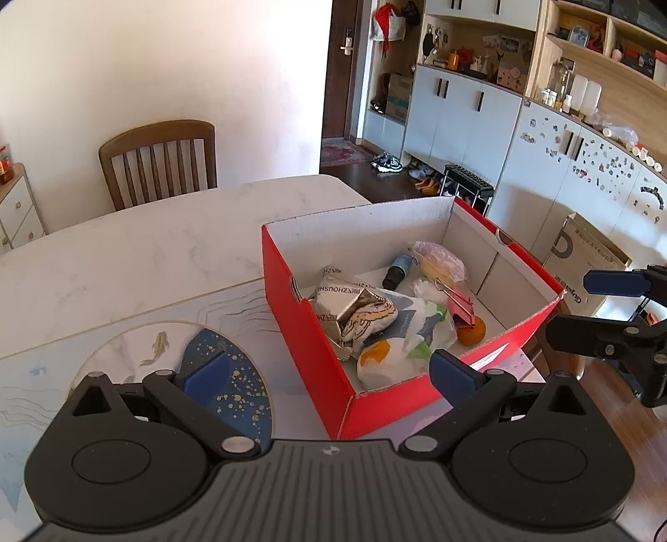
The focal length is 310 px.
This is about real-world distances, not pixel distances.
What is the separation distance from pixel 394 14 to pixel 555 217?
7.222 ft

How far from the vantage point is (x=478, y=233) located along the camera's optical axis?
381mm

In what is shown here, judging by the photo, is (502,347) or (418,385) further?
(502,347)

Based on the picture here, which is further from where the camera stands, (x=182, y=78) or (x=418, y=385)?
(x=182, y=78)

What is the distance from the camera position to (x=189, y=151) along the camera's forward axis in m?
0.94

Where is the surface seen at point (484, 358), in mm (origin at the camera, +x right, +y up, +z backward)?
(141, -81, -254)

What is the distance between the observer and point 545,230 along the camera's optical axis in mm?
1539

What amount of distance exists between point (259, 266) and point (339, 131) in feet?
9.22

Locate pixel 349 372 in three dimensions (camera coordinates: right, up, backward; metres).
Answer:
(0.016, -0.099, -0.293)

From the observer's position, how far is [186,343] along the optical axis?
0.32 m

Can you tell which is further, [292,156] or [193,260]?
[292,156]

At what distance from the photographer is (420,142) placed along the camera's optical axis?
7.557 feet

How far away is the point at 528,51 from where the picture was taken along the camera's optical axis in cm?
135.6

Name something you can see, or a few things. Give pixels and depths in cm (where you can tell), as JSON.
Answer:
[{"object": "round patterned mat", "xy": [225, 375]}, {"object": "soft white plastic packet", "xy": [400, 350], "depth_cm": 26.1}, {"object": "small orange ball", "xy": [471, 332], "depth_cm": 32.2}, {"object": "clear crinkled bag", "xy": [442, 263]}, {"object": "bench", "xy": [138, 259], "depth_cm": 41.3}, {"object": "blue band", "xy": [398, 269]}]

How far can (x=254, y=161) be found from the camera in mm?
1173

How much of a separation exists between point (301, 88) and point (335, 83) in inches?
69.52

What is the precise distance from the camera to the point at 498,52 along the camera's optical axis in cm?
156.3

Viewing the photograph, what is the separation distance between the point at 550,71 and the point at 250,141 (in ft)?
6.11
